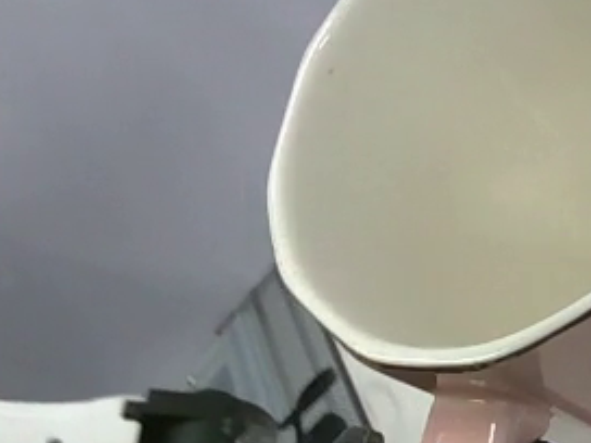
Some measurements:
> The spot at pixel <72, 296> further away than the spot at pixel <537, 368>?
Yep
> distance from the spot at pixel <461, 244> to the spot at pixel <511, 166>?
0.019 metres
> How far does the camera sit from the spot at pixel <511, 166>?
0.178 metres
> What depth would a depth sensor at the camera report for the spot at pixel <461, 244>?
0.173 metres
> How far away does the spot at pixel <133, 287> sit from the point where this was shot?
0.769 metres
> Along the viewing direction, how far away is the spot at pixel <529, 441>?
0.130 metres
